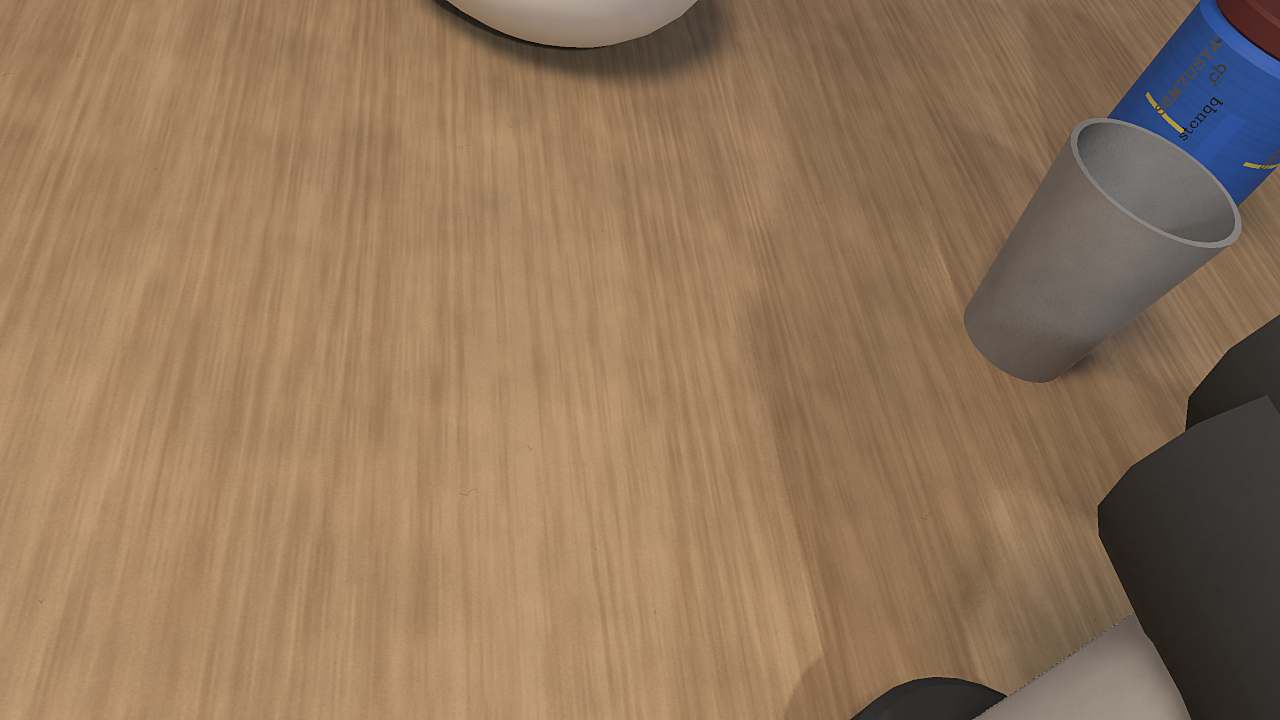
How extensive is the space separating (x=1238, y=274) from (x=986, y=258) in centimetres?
18.7

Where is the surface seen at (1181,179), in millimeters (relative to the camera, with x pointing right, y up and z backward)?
(240, 80, -446)

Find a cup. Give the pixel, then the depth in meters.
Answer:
(1097, 248), 0.411 meters

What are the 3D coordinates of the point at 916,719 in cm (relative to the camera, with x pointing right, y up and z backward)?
(8.4, -10.9, -30.5)

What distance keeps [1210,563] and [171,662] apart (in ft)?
0.864

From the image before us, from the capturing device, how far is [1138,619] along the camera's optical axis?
8.62 inches

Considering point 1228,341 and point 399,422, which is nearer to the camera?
point 399,422

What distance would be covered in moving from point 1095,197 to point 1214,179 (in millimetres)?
76

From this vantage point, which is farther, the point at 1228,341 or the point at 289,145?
the point at 1228,341

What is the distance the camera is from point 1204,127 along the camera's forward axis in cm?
51.1

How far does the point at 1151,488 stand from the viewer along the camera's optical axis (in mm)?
202

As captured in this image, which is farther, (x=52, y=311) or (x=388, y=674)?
(x=52, y=311)

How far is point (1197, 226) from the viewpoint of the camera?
43.9cm

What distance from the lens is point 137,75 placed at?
1.405ft

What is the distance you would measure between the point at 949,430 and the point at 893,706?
165mm

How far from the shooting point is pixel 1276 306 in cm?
58.9

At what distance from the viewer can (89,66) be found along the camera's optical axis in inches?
16.66

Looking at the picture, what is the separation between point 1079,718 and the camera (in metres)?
0.228
